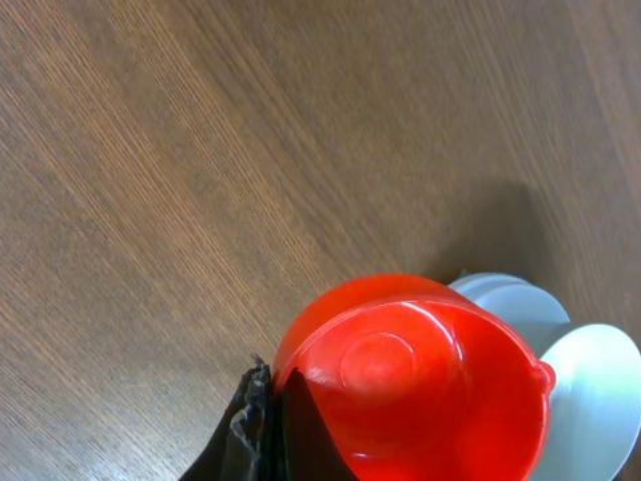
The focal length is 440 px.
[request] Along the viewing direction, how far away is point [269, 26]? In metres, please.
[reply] Approximately 0.257 metres.
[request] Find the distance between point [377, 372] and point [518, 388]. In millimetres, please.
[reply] About 34 millimetres, straight-line.
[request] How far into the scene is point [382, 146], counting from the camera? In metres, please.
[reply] Roughly 0.299 metres from the viewpoint.
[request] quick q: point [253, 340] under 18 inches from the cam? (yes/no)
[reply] Yes.
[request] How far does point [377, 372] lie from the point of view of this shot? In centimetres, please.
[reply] Its depth is about 11.8 centimetres.
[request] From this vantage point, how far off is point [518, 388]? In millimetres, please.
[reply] Estimated at 108 millimetres.
